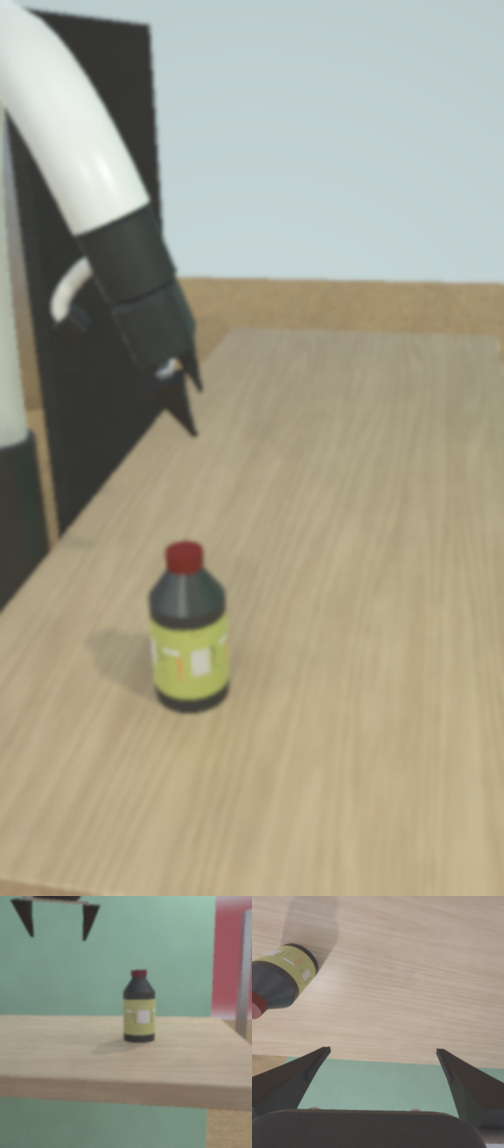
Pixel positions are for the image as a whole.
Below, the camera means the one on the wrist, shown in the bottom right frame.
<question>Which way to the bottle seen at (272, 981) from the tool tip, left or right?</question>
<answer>left</answer>
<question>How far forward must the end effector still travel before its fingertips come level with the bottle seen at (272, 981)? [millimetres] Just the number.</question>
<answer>68</answer>
